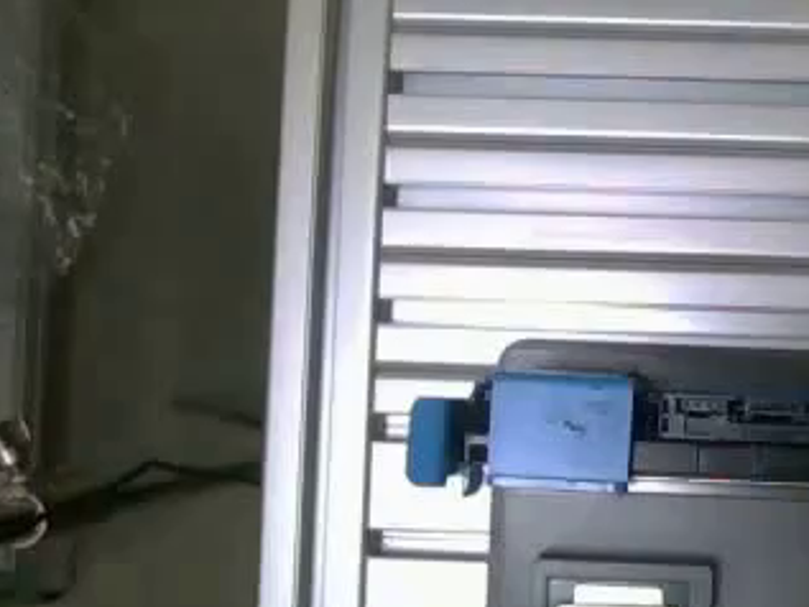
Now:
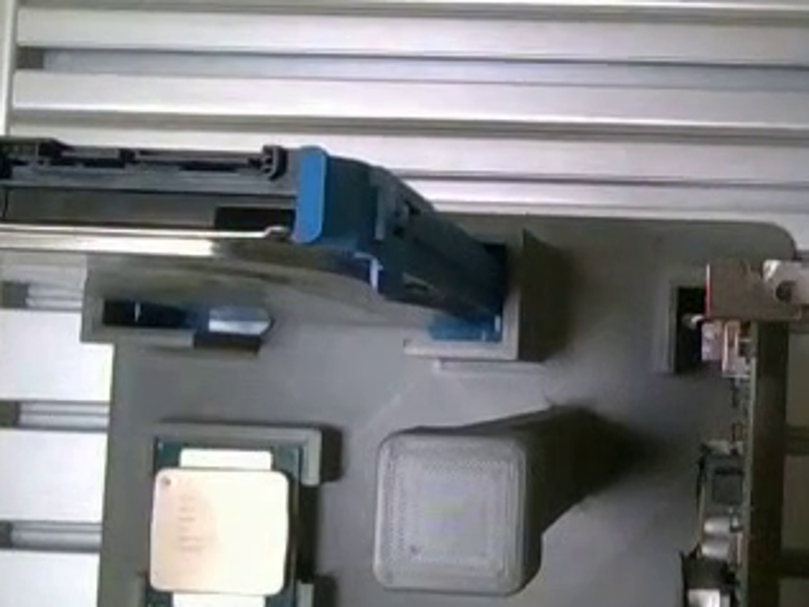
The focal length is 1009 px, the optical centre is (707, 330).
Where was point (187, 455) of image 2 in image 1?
[581, 591]
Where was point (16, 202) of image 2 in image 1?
[707, 457]
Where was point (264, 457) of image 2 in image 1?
[655, 594]
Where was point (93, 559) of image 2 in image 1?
out of view
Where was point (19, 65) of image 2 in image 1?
[384, 202]
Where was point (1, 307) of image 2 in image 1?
[372, 440]
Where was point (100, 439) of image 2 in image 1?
[477, 569]
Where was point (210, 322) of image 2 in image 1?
hidden
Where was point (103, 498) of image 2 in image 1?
out of view
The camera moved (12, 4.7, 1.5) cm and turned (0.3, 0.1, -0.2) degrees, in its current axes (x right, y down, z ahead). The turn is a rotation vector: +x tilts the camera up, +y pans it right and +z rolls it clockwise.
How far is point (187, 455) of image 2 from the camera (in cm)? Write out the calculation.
In image 1: (581, 591)
Lens distortion: small
Without the rotation = (581, 591) rotated by (-0.3, -0.1, 0.2) degrees = (578, 596)
Disparity in x = 578 - 187 = 391 px
Pixels from centre = 578 - 707 = -129 px
Depth = (focal length * move right - pixels from centre * move ahead) / disparity = (1009 * 12 - (-129) * 1.5) / 391 = (12108 - (-193.5)) / 391 = 12301.5 / 391 = 31.5 cm
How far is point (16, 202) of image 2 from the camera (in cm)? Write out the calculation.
In image 1: (707, 457)
Lens distortion: too large to triangulate
Depth ≈ 17.3 cm
